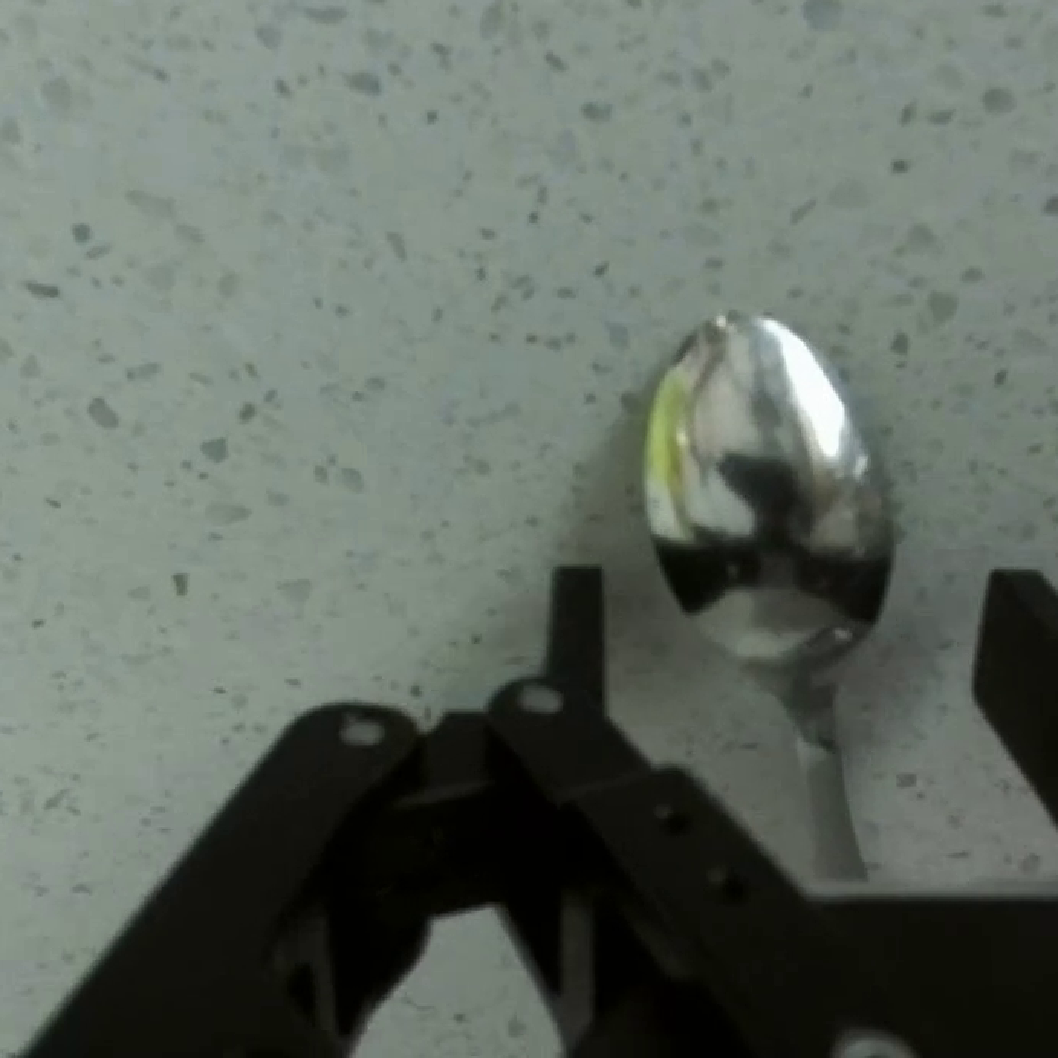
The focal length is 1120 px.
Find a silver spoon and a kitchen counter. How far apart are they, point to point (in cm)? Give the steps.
Silver spoon: at (769, 491), depth ≈ 15.5 cm
Kitchen counter: at (58, 187), depth ≈ 14.5 cm
Gap across the image ≈ 10.1 cm
Depth gap = 15.5 - 14.5 = 1.0 cm
Total distance = sqrt(gap across the image^2 + depth gap^2) = sqrt(10.1^2 + 1.0^2) = 10.1 cm
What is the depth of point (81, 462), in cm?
16.0
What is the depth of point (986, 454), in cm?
16.3
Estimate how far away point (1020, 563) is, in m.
0.17
